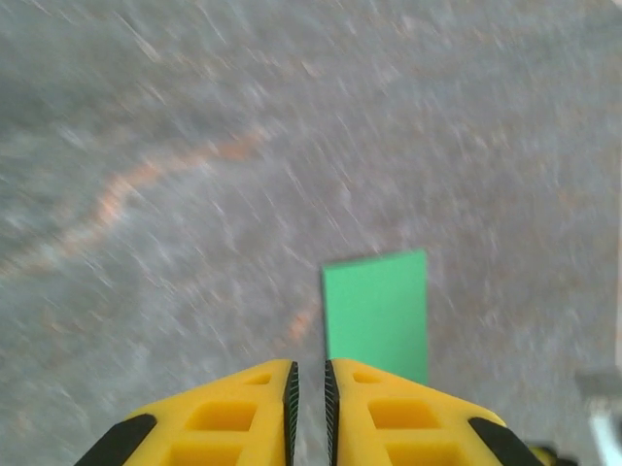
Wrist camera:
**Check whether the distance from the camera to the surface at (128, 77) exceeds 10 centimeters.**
Yes.

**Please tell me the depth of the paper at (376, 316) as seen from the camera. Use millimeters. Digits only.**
246

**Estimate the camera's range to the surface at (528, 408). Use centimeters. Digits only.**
38.3

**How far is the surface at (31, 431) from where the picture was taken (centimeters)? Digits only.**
14.0

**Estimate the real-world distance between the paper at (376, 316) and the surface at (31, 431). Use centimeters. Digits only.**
18.2

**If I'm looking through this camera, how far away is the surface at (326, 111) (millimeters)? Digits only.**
217

